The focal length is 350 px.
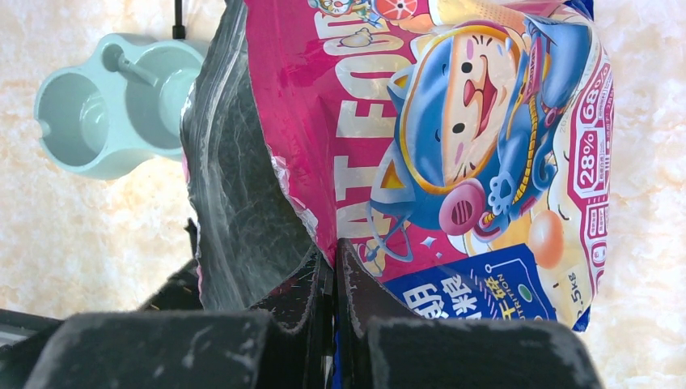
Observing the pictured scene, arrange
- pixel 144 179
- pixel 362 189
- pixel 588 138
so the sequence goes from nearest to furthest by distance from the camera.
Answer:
pixel 362 189 → pixel 588 138 → pixel 144 179

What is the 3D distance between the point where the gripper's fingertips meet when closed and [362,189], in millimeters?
27

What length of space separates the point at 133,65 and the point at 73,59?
160 mm

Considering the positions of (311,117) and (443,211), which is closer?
(311,117)

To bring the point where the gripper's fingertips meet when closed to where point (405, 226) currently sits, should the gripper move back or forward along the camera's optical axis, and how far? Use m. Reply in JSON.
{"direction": "forward", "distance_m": 0.019}

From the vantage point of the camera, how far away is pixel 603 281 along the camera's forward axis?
0.370 meters

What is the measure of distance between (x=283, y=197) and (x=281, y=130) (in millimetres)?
32

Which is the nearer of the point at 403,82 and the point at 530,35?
the point at 403,82

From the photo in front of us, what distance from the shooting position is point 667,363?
364 millimetres

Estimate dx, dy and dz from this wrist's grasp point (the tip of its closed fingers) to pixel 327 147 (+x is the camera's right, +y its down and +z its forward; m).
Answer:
(-0.002, -0.040, -0.010)

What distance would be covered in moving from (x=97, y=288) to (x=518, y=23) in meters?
0.642

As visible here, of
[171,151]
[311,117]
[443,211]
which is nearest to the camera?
[311,117]

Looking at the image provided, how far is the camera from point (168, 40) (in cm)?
41.2

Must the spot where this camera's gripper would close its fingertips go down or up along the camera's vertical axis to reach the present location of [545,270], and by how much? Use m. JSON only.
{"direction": "down", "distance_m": 0.024}

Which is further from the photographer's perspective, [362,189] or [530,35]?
[530,35]

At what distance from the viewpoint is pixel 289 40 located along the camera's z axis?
0.454 ft

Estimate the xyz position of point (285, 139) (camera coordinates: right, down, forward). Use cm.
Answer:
(-2.0, -2.0, 12.2)

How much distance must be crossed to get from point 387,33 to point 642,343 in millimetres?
430

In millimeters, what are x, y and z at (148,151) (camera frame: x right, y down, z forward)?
(-244, -57, 434)

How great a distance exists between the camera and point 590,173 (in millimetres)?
229

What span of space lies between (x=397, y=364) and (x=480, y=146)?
0.562 feet

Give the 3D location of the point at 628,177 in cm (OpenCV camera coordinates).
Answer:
(29.3, -2.0, 35.5)

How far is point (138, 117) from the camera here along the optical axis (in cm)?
44.2

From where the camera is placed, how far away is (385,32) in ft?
0.518

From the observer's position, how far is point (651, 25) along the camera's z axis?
13.31 inches

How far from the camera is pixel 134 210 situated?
0.508 metres

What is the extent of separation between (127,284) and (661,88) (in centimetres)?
71.0
